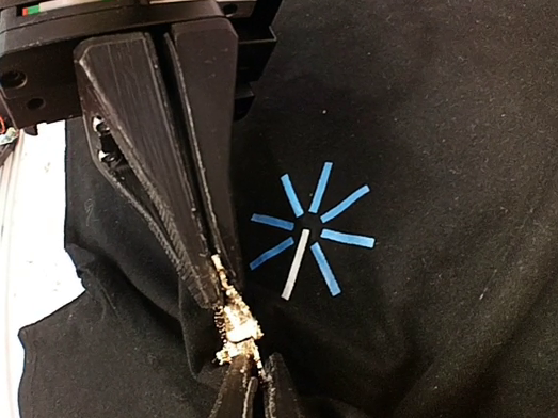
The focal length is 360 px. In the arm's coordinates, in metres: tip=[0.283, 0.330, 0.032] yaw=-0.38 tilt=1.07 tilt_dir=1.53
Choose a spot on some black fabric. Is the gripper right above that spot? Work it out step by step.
Black fabric: pixel (428, 71)
Where the gripper would land: (296, 367)
Error right in the picture ≈ 0.069 m
Error up in the picture ≈ 0.101 m
Picture right, in the arm's axes = (cos(yaw), sin(yaw)) = (cos(-0.38), sin(-0.38)) = (0.929, -0.371)
Picture up, in the arm's axes = (-sin(yaw), cos(yaw)) = (0.371, 0.929)
Move = error right * picture right + error up * picture up = 0.069 * (0.929, -0.371) + 0.101 * (0.371, 0.929) = (0.102, 0.068) m
New position = tip + move = (0.283, 0.330) + (0.102, 0.068) = (0.385, 0.398) m
Length of the move = sqrt(0.102^2 + 0.068^2) = 0.123 m
Lined up (within 0.02 m)? 0.123 >= 0.02, so no
